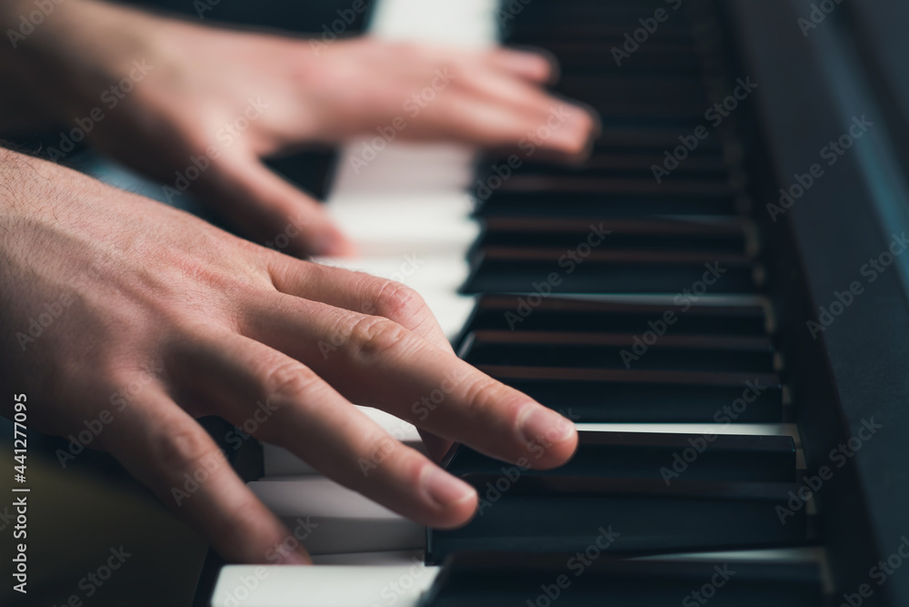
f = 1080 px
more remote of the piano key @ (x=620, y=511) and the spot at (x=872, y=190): the spot at (x=872, y=190)
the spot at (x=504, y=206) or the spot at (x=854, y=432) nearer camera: the spot at (x=854, y=432)
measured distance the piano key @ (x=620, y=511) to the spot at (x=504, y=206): 14.3 cm
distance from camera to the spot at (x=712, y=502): 26.8 cm
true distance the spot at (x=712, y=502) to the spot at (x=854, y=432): 3.8 cm
